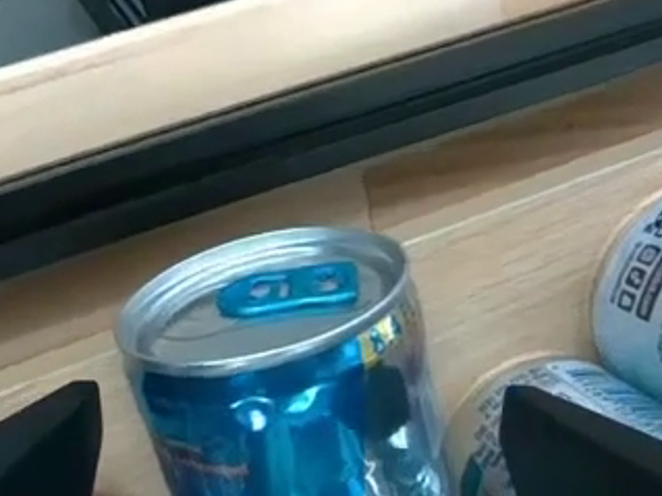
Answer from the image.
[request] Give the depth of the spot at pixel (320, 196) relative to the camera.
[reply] Roughly 17.7 cm
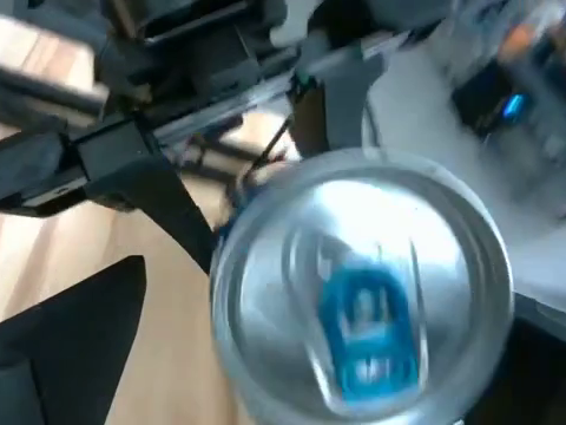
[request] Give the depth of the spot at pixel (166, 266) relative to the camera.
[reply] Roughly 43.2 cm
